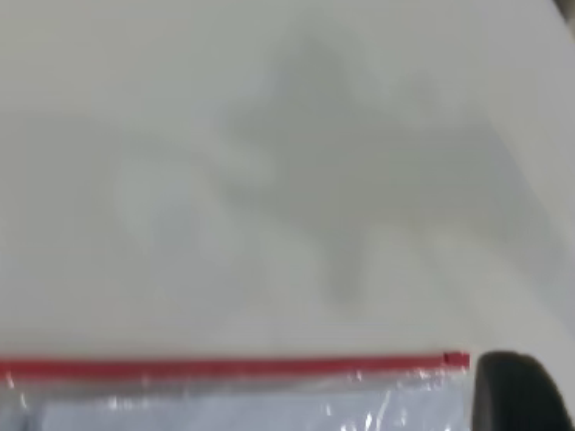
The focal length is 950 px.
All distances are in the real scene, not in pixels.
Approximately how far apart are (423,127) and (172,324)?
260mm

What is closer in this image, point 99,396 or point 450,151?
point 99,396

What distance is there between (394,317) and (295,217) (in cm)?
8.8

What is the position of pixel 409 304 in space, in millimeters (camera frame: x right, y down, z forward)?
(75, 55, 582)

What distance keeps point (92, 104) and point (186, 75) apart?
0.222 ft

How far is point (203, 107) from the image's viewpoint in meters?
0.526

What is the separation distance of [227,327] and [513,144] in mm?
325

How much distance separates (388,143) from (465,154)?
0.262ft

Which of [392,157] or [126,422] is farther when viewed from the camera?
[392,157]

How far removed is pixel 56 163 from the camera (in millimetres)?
454

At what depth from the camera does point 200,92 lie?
20.81 inches

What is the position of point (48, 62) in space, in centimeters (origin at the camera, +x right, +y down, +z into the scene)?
(-11.7, -7.5, 46.8)

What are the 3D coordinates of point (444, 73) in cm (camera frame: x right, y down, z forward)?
(11.4, -10.3, 68.7)

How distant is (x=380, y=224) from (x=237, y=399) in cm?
16.9

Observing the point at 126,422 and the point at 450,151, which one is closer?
the point at 126,422

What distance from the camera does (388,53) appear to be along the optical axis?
65.0cm

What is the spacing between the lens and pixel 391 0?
0.671 meters

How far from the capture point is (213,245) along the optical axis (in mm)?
502

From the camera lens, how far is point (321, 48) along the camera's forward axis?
60.5 cm

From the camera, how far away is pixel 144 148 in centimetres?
49.2

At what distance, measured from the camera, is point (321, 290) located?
0.539 meters
